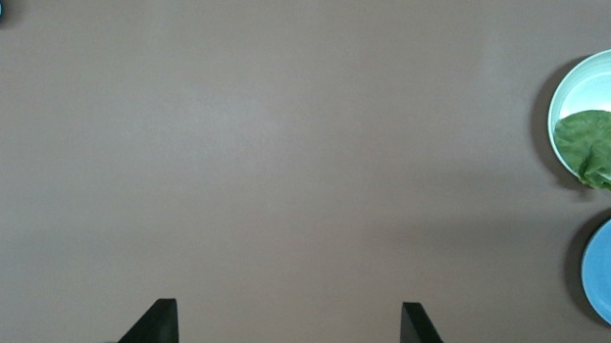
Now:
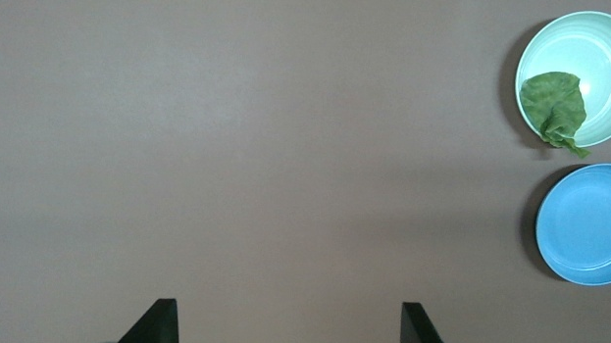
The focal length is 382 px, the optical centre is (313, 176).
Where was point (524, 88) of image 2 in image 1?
[558, 128]
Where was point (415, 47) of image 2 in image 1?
[441, 92]
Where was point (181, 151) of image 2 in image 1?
[215, 201]
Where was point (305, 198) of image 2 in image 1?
[336, 244]
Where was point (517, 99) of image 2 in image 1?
[551, 140]
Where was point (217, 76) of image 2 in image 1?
[247, 129]
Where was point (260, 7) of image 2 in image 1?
[287, 62]
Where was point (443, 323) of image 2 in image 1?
out of view
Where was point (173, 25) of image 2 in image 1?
[206, 84]
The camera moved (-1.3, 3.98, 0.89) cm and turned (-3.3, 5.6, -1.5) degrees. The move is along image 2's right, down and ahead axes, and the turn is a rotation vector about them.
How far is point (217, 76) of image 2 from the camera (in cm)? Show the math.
Match in image 1: (247, 129)
Lens distortion: small
Corrected for the turn = (247, 129) rotated by (3.3, -5.6, 1.5) degrees = (209, 103)
Disparity in y = 103 − 76 = 27 px
Pixels from centre = 103 − 176 = -73 px
Depth = (focal length × move down − pixels from centre × move ahead) ÷ disparity = (382 × 3.98 − (-73) × 0.89) ÷ 27 = (1520.36 − (-64.97)) ÷ 27 = 1585.33 ÷ 27 = 58.7 cm
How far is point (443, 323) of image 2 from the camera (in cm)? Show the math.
Match in image 1: out of view, so can't triangulate
Depth ≈ 63.3 cm
